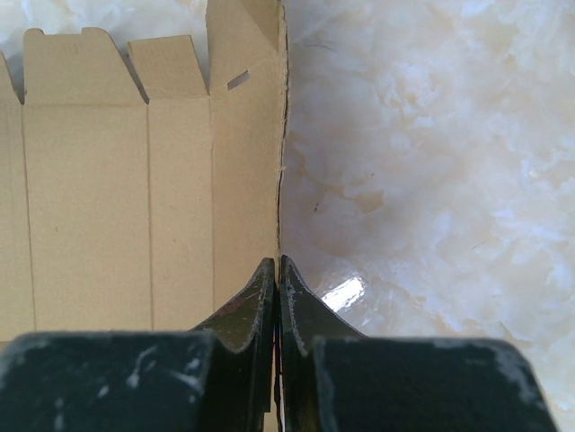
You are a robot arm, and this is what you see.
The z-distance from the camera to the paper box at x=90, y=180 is 23.9 centimetres.
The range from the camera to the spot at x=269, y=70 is 16.2 centimetres.
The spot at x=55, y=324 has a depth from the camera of 24.8 centimetres.
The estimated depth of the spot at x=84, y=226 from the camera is 24.2 centimetres.
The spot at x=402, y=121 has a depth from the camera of 24.2 centimetres.
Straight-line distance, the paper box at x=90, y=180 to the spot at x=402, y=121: 21.8 centimetres.
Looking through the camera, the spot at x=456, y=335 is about 24.6 centimetres away.
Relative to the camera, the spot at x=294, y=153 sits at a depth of 24.6 centimetres.
